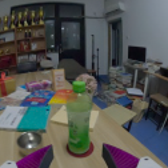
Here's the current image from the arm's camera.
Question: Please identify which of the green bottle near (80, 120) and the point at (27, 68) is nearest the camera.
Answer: the green bottle near (80, 120)

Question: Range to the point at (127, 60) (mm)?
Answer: roughly 2958 mm

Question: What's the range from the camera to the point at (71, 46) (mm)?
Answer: roughly 3376 mm

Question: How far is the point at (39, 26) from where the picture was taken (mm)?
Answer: roughly 2652 mm

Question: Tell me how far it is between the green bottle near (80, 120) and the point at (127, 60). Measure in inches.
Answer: roughly 119.7 in

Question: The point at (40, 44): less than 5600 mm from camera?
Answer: yes

